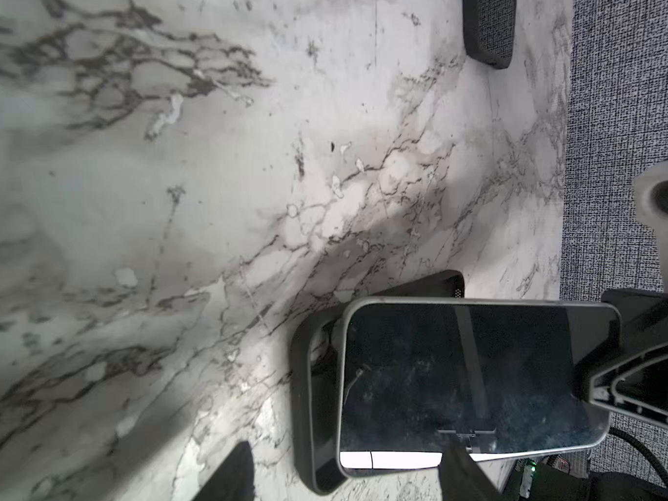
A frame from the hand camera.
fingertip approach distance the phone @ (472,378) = 0.050m
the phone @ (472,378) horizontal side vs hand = Right
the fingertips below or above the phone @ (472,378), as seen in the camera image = Below
